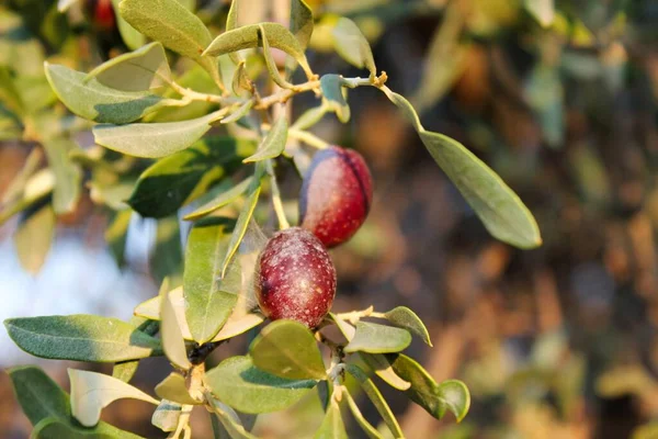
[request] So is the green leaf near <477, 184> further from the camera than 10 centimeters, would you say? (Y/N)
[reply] Y.
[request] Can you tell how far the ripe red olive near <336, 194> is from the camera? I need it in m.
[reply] 0.271 meters.
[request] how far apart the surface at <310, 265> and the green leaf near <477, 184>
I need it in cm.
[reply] 3.8 centimeters.
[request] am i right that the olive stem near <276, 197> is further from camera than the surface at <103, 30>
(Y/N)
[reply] N.
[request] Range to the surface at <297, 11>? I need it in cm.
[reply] 25.1 centimeters.
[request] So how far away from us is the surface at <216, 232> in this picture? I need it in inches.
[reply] 10.4 inches.
